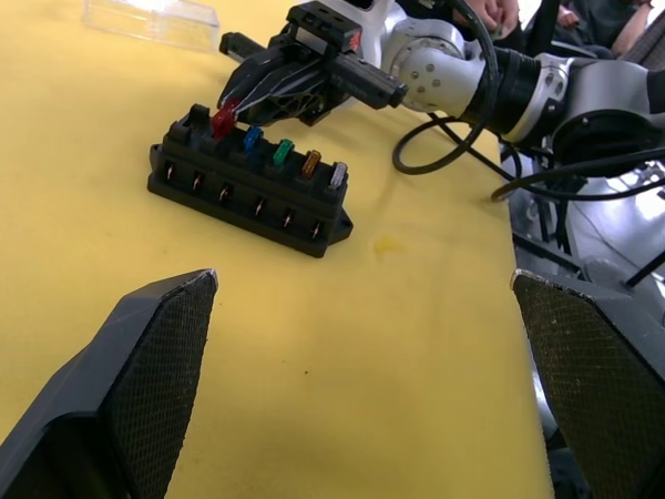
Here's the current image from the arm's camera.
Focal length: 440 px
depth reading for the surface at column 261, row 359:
17.7 centimeters
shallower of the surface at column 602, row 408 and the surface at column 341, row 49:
The surface at column 602, row 408
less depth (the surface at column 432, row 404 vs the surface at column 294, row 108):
The surface at column 432, row 404
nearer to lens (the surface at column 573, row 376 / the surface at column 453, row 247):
The surface at column 573, row 376
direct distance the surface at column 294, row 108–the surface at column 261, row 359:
14.5 centimeters
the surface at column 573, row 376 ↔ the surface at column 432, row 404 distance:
11.9 centimeters
